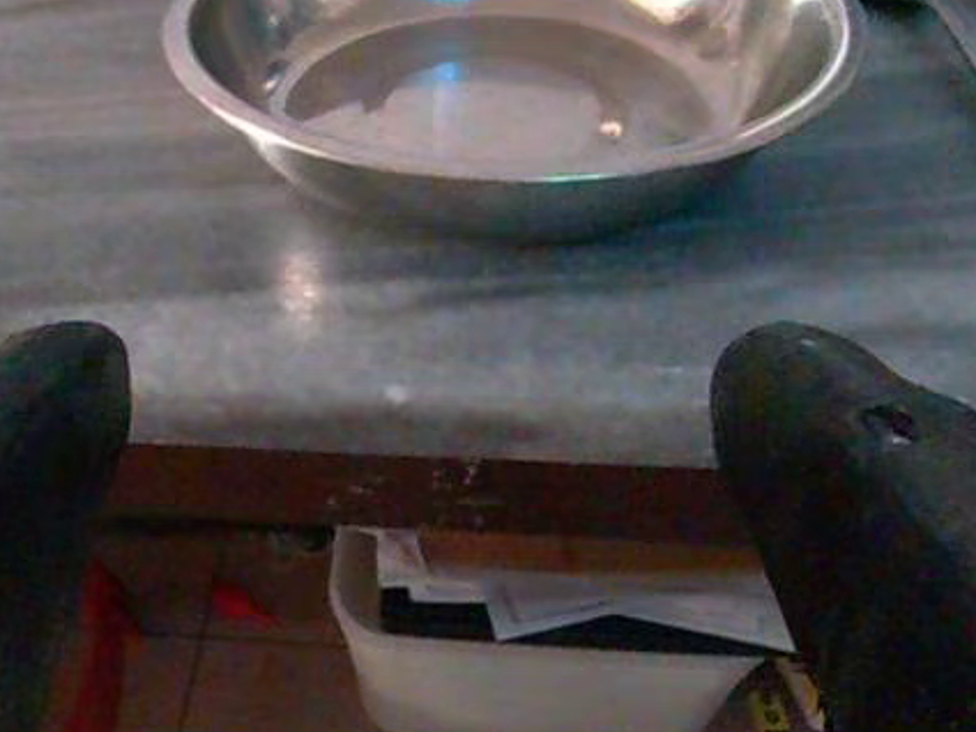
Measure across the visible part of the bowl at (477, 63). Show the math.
Physical span ≈ 13.4 cm
Endpoints: (169, 63), (855, 63)
Apparent span = 855 - 169 = 686 px
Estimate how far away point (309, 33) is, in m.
0.236
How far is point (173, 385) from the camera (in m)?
0.167
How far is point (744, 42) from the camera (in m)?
0.215
